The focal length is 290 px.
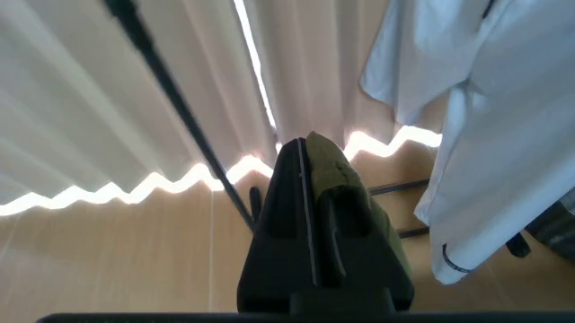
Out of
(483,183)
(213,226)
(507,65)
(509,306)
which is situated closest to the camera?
(507,65)

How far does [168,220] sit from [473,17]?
1026mm

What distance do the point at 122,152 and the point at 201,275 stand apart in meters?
0.476

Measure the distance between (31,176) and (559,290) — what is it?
1650 millimetres

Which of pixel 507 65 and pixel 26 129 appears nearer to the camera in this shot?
pixel 507 65

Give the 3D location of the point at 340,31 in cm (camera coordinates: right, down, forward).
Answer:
(13.6, -30.7, 68.3)

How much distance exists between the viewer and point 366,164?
3.422 ft

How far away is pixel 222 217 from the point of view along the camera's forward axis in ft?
3.345

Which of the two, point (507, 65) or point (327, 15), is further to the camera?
point (327, 15)

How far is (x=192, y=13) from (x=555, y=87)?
64.5 cm

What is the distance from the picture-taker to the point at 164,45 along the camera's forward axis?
2.124 ft

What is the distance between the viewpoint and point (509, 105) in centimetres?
46.1

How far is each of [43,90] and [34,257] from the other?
69.1cm

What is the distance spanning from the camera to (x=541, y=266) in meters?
0.791

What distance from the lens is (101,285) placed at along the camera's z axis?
0.953 m

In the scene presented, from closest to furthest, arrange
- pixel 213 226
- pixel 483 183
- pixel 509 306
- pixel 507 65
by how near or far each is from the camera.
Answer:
1. pixel 507 65
2. pixel 483 183
3. pixel 509 306
4. pixel 213 226

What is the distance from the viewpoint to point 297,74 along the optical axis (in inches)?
30.41

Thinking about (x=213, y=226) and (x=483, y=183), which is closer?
(x=483, y=183)

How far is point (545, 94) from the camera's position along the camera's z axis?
1.355 ft

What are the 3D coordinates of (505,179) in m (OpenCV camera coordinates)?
(0.406, 0.034, 0.522)

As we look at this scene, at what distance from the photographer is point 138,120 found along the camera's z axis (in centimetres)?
84.1

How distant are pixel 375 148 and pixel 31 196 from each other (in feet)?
4.320

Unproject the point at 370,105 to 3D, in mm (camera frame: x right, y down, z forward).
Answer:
(270, -174, 900)
